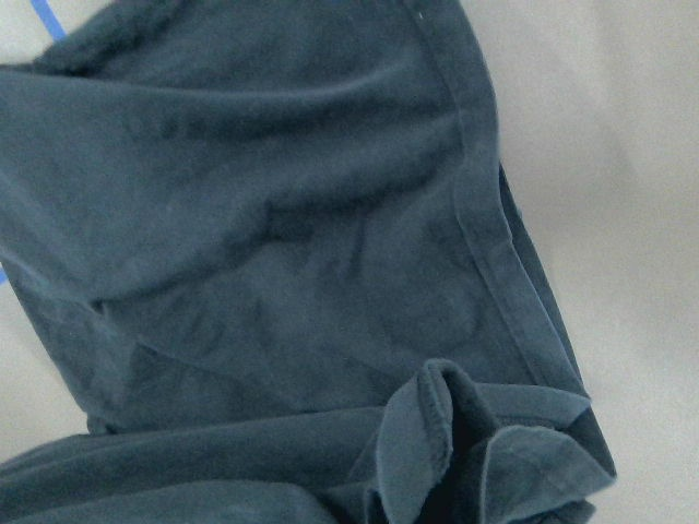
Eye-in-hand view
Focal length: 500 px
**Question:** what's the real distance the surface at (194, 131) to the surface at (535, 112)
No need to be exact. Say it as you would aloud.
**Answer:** eighteen centimetres

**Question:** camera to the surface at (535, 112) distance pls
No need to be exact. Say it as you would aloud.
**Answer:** twenty-five centimetres

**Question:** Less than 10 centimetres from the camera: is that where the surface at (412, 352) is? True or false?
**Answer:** false

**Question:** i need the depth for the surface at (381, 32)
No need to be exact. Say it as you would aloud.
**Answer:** twenty-five centimetres

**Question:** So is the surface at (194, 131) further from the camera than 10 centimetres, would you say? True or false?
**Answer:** true

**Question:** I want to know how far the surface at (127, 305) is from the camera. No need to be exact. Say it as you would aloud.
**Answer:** thirty-four centimetres

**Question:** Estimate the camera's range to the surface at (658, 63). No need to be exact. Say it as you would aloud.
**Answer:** twenty-three centimetres

